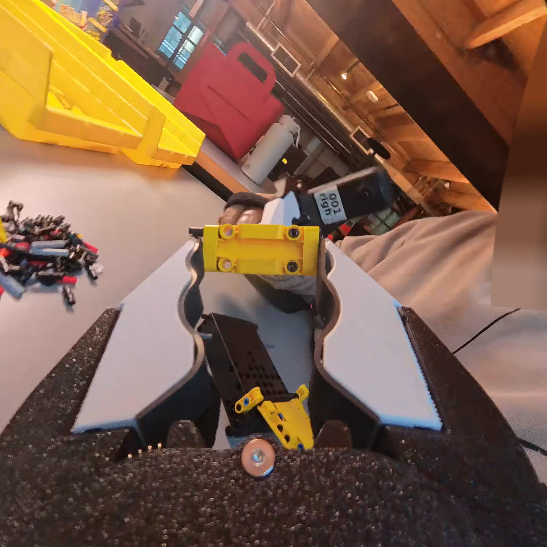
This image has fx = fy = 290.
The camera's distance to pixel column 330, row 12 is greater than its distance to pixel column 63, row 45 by 300.6 cm.
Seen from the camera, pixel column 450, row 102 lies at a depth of 371.2 cm.
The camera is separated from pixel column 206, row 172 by 75.7 cm.
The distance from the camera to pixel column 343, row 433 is 6.0 cm.
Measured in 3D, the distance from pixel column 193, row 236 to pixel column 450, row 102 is 472.4 cm.
